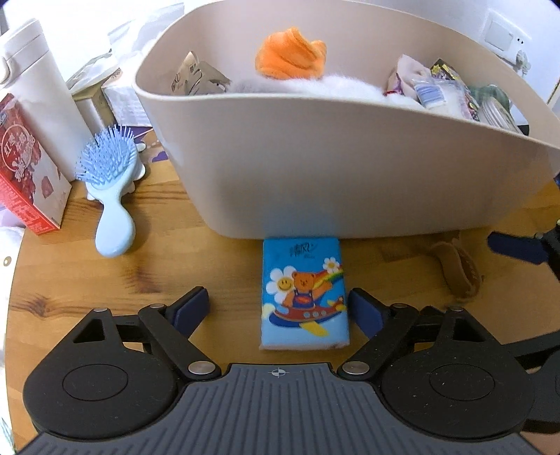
- Say which is more distant from the camera: the wooden tabletop located at (x=104, y=286) or point (x=340, y=418).
- The wooden tabletop located at (x=104, y=286).
- Say which is more distant from the camera: point (x=432, y=161) or point (x=259, y=357).
- Point (x=259, y=357).
- Say which is more distant from the camera: point (x=309, y=266) or point (x=249, y=202).
- Point (x=309, y=266).
- Say which is more distant from the camera: point (x=405, y=279) or point (x=432, y=216).
- Point (x=405, y=279).
- Determine the distance from the wooden tabletop located at (x=104, y=286) to point (x=309, y=266).
- Approximately 16 cm.
